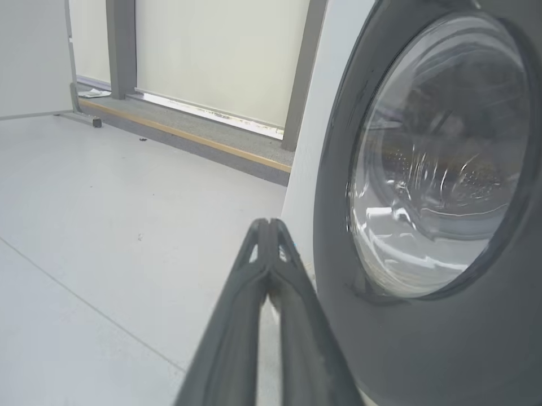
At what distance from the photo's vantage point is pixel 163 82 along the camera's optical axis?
175.8 cm

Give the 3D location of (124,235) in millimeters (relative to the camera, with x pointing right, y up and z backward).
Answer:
(-442, -100, -840)

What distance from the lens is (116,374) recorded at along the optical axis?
0.501 meters

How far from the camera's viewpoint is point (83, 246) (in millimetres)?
771

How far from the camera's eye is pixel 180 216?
3.233 feet

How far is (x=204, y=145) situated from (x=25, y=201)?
781mm

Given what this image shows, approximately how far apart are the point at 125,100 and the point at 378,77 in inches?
74.19

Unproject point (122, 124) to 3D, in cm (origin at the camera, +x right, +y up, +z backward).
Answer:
(-88.4, 46.6, -163.4)

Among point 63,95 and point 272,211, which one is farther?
point 63,95

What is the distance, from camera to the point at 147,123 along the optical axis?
1537mm

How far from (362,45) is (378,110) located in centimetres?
11.1

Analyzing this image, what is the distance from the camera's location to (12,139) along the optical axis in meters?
1.311

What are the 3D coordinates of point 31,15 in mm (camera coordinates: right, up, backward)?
(-1109, 871, -1215)

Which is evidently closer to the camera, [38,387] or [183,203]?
[38,387]

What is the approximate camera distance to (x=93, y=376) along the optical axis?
49.1 centimetres

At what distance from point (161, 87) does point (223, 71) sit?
50.8 centimetres

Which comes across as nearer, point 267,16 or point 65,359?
point 65,359

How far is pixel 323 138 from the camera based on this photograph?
53.3 centimetres

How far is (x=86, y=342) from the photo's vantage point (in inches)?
21.32

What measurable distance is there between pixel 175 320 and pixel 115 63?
175.8 cm

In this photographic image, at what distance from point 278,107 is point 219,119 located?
1.244 feet

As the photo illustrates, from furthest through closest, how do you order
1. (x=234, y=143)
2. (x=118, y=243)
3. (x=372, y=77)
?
(x=234, y=143) > (x=118, y=243) > (x=372, y=77)

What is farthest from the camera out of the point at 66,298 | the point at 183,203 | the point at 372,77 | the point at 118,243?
the point at 183,203
